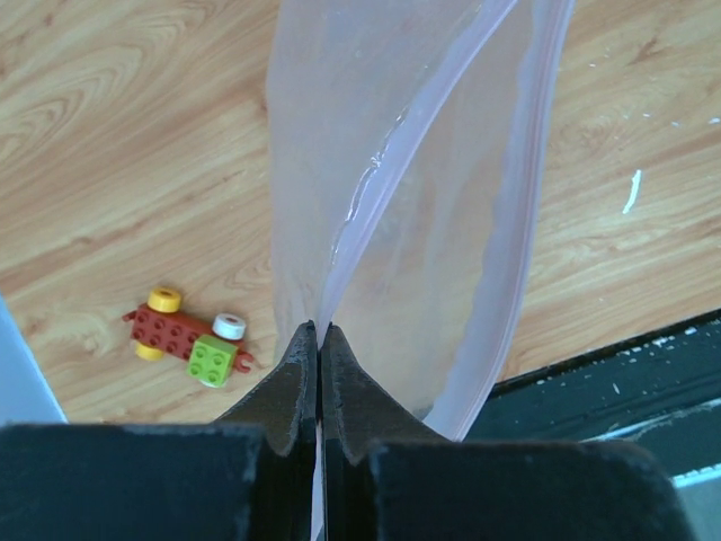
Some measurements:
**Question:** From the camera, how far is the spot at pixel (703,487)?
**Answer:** 0.420 metres

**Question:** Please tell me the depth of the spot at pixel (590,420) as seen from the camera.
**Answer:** 0.420 metres

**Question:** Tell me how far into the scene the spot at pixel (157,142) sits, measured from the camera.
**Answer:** 0.408 metres

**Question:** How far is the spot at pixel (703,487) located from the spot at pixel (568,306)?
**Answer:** 0.193 metres

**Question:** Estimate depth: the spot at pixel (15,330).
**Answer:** 0.465 metres

